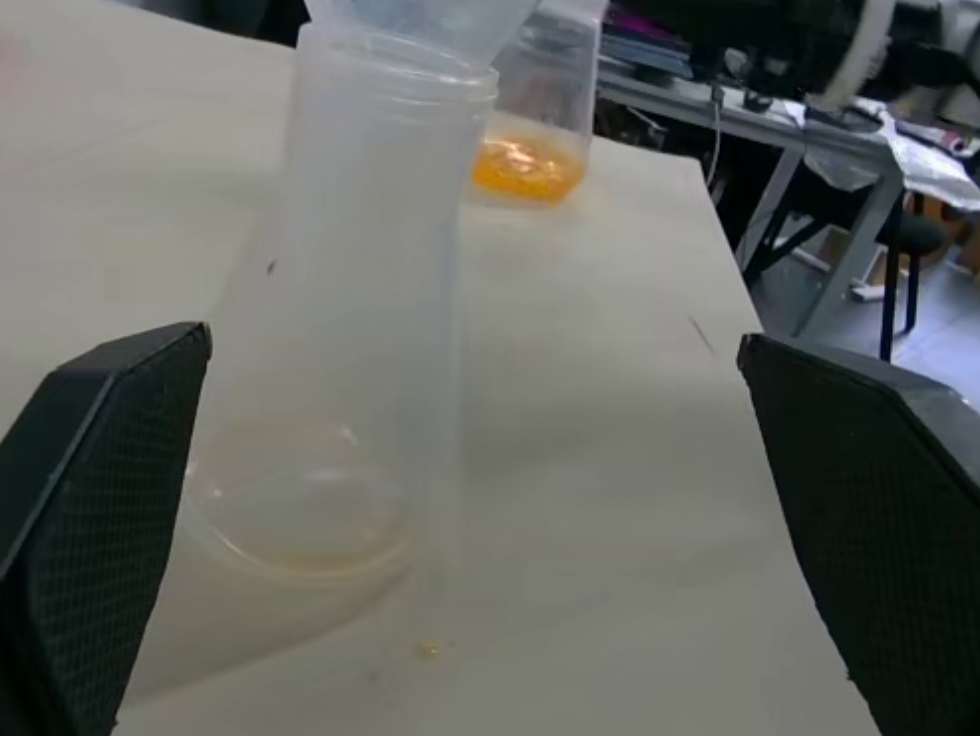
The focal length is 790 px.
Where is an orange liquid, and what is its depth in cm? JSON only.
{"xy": [521, 168], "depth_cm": 46.8}
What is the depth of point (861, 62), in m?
0.31
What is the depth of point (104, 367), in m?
0.08
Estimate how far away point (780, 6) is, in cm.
31.1
